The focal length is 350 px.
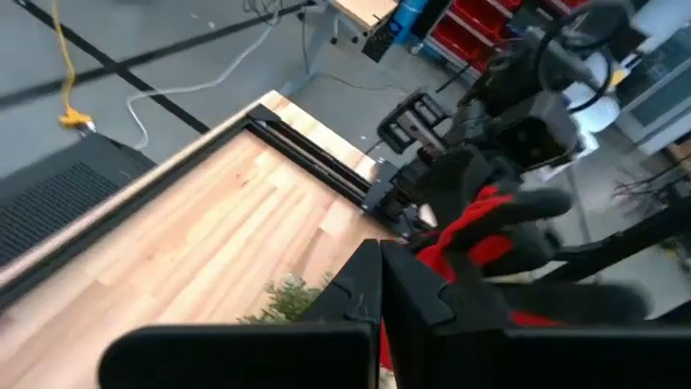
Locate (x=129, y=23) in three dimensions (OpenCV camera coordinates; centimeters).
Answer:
(-134.2, -106.6, 211.4)

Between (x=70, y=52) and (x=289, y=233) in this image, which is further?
(x=70, y=52)

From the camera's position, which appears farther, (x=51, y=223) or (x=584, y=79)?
(x=51, y=223)

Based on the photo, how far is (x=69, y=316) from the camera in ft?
1.348

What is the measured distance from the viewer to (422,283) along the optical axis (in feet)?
0.244

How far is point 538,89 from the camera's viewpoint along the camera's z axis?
0.303 metres

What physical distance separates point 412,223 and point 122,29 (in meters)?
2.205

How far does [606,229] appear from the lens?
3.602 metres

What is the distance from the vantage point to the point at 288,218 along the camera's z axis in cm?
66.8

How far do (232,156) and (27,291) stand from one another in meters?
0.377

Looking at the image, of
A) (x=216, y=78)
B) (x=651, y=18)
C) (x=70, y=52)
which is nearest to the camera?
(x=70, y=52)

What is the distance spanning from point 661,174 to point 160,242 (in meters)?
6.214

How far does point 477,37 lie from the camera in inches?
162.16

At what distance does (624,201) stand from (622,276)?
1.597 metres

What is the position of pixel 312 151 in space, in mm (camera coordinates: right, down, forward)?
(-82, -105, 805)

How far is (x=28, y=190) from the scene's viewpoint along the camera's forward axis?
2.042 ft

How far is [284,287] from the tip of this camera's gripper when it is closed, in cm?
29.7

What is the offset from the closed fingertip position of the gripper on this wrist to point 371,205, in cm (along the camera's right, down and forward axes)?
(4.2, -0.1, 66.4)

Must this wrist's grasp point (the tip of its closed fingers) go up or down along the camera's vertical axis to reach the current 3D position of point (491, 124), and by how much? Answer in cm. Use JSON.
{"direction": "up", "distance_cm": 8.2}

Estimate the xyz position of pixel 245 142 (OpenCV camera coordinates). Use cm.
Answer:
(-21.6, -11.7, 73.5)

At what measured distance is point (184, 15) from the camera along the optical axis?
96.36 inches

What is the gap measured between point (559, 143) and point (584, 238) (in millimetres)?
3653

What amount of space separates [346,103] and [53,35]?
179.2 centimetres

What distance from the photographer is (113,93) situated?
5.667ft

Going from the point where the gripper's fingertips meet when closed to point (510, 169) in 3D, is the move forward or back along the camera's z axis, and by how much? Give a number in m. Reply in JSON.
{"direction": "forward", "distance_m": 0.175}

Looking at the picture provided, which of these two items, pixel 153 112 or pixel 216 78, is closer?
pixel 153 112

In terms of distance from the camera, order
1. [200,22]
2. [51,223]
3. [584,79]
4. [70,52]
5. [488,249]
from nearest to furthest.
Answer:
[488,249]
[584,79]
[51,223]
[70,52]
[200,22]
